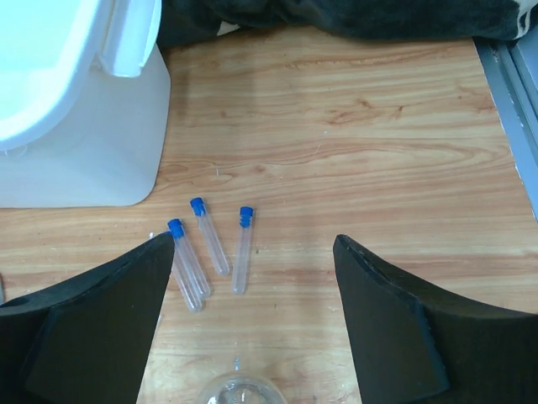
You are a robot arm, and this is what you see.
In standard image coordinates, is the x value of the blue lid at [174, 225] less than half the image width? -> yes
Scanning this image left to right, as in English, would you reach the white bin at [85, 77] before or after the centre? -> before
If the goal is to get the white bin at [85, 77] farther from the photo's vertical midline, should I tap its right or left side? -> right
